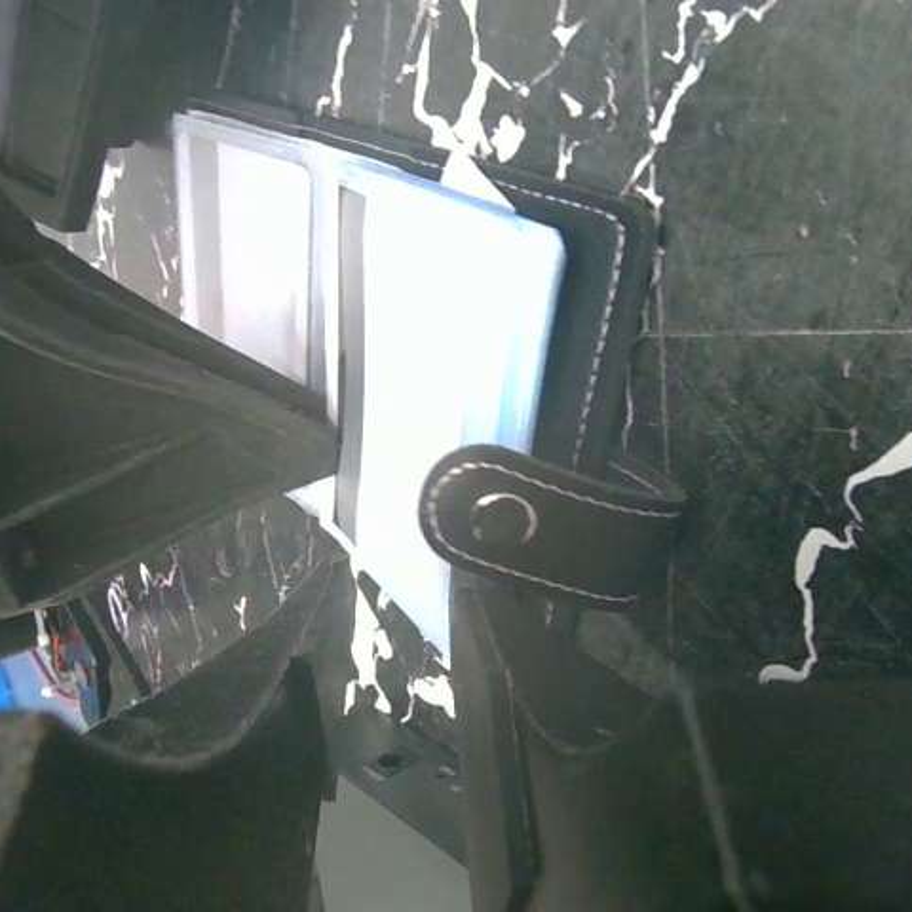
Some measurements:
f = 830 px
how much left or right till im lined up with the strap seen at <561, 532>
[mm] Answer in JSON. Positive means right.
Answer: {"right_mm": 24}
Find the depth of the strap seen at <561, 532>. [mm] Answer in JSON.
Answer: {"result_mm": 119}
